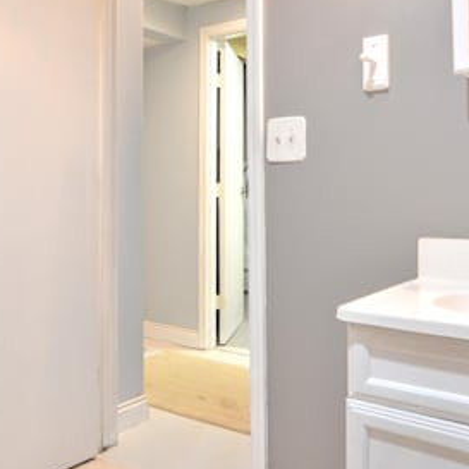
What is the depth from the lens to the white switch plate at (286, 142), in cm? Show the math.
Edge pixels: (286, 116), (286, 163)
Physical span across the view ≈ 13.7 cm
Span in pixels = 163 − 116 = 47 px
Focal length ≈ 530 px
Distance = focal length × physical span / span in pixels = 530 × 13.7 / 47 = 154.5 cm
